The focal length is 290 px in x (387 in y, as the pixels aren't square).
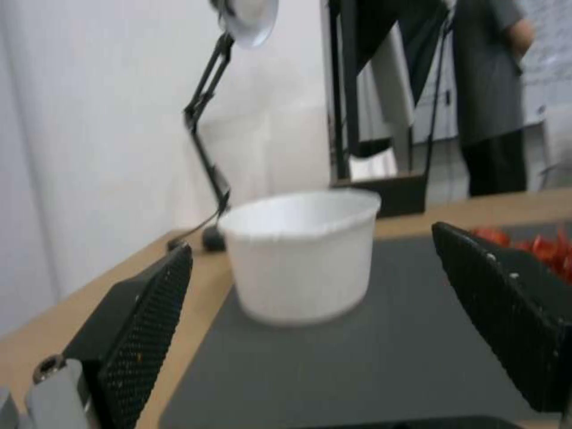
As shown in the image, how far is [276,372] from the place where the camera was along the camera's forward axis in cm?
30.5

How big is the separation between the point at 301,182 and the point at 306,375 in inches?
26.46

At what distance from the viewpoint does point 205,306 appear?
454 mm

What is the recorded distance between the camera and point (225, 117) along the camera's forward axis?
91.5 centimetres

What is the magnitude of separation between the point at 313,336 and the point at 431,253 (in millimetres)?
306

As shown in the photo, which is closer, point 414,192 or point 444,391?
point 444,391

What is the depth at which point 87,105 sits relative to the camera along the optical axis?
93.6 centimetres

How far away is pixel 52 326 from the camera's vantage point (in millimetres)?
417

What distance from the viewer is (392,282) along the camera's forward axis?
0.456 meters

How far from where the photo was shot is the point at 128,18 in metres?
0.875

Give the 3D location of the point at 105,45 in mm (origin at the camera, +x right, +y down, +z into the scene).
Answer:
(-561, -399, 893)

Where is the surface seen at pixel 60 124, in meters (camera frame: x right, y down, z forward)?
(-0.747, -0.229, 0.951)

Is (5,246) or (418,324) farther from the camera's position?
(5,246)

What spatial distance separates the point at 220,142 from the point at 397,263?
63.3 cm

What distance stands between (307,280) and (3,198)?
3.944ft

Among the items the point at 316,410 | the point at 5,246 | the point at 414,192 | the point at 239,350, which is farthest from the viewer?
the point at 5,246

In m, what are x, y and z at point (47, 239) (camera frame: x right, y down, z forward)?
(-0.868, 0.061, 1.045)

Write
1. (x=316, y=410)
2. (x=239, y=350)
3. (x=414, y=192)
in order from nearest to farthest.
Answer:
(x=316, y=410) < (x=239, y=350) < (x=414, y=192)

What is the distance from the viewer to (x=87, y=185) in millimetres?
997

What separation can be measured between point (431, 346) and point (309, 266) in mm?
152

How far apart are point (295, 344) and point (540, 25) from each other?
281.2 cm

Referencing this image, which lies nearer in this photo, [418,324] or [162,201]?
[418,324]

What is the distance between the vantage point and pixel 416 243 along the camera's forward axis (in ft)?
1.919
